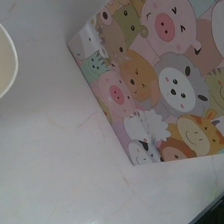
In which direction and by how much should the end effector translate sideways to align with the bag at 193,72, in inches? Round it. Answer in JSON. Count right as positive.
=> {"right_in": 3}
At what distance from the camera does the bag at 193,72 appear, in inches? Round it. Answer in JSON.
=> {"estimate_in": 9}
